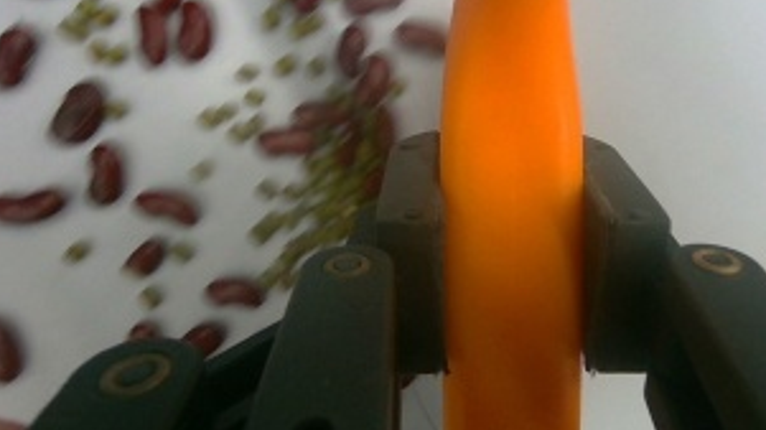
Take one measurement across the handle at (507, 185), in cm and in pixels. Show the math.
Actual span ≈ 2.0 cm
Opposite edges: (441, 185), (584, 185)
Span in pixels = 584 − 441 = 143 px
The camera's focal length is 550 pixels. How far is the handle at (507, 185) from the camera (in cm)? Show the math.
Distance from the camera = focal length × actual span / span in pixels = 550 × 2.0 / 143 = 7.7 cm
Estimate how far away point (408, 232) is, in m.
0.069
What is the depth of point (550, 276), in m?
0.075
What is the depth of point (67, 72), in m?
0.136
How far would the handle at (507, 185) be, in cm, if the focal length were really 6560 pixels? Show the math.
Distance from the camera = focal length × actual span / span in pixels = 6560 × 2.0 / 143 = 91.7 cm
